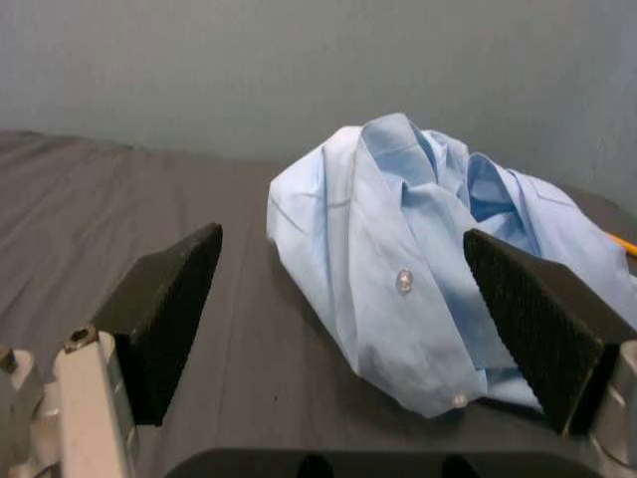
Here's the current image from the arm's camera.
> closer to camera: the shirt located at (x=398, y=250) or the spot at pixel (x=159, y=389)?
The spot at pixel (x=159, y=389) is closest.
